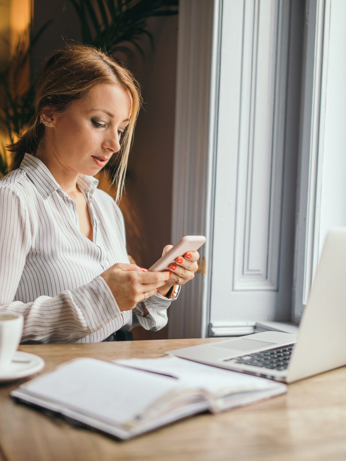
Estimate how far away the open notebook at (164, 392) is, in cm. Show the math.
Edges: (10, 394), (286, 387)
Physical size ≈ 34.0 cm
Apparent size = sqrt((286 - 10)^2 + (394 - 387)^2) = 276 px
Focal length ≈ 530 px
Distance from the camera = focal length * physical size / apparent size = 530 * 34.0 / 276 = 65.3 cm
